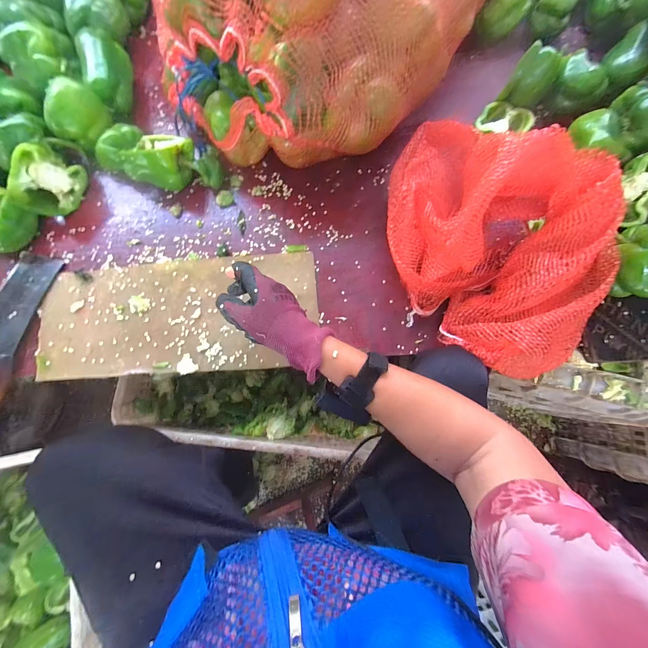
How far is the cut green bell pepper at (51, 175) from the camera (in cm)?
46.7
